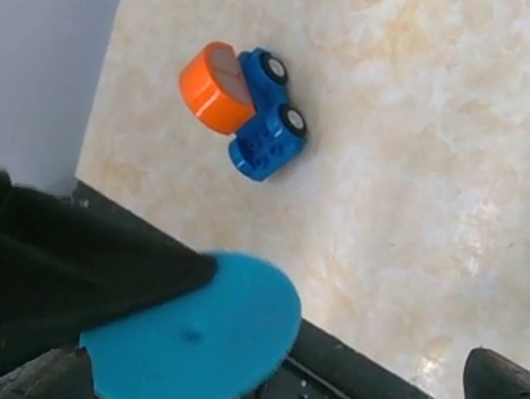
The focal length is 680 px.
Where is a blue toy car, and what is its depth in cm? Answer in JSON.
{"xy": [232, 84], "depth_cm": 49.1}
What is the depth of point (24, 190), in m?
0.248
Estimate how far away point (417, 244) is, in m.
0.447
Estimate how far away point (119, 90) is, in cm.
68.5
